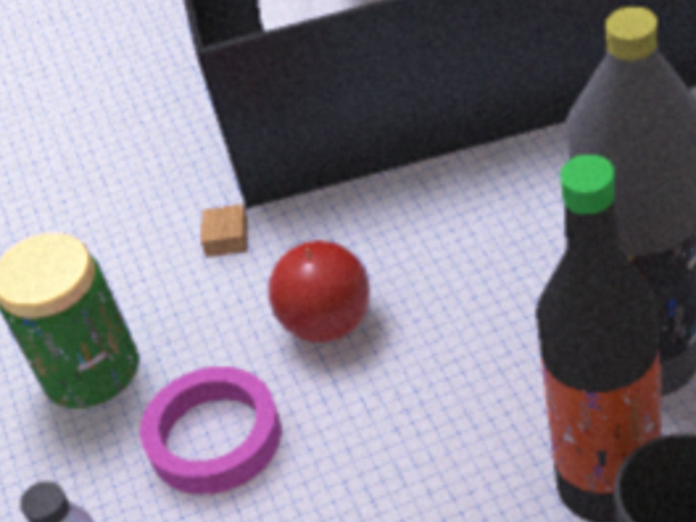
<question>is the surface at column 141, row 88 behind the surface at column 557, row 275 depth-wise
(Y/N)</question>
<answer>Y</answer>
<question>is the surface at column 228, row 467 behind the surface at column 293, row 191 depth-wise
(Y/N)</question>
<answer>N</answer>
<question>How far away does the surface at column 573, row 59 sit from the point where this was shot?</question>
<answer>127.0cm</answer>
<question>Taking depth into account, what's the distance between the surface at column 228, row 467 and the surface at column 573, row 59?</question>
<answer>46.5cm</answer>
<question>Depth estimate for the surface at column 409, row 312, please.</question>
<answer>119.4cm</answer>
